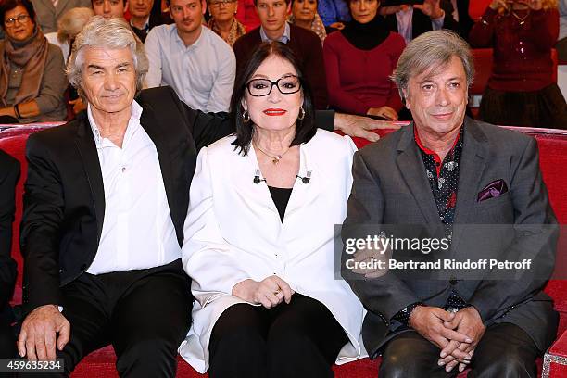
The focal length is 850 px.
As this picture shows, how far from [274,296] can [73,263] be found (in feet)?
2.19

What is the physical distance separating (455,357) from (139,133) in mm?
1249

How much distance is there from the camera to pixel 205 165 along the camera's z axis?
2.77 meters

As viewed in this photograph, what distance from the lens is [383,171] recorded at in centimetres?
259

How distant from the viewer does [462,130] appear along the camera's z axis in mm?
2631

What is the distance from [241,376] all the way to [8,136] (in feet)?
4.40

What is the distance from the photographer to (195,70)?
16.6 feet

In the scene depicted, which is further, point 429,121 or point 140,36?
point 140,36

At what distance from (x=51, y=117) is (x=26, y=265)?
9.12 feet

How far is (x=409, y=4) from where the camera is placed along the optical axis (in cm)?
589

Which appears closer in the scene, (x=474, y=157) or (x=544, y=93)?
(x=474, y=157)

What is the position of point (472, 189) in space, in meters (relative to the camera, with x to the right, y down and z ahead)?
(0.55, 0.00, 2.50)

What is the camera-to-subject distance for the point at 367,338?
2582 millimetres

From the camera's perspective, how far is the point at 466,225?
250 cm

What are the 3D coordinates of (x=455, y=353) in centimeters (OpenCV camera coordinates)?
(48, 46, 239)

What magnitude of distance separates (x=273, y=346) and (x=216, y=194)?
59cm

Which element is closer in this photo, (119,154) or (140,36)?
(119,154)

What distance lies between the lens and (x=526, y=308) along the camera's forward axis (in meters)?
2.45

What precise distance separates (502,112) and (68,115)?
8.80 ft

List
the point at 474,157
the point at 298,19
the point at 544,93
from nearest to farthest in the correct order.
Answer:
the point at 474,157 → the point at 544,93 → the point at 298,19

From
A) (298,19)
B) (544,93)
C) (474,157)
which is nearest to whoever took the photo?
(474,157)

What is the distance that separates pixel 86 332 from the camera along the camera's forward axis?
2.55 metres

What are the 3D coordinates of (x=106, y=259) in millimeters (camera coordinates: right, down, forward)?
(-570, 228, 2740)
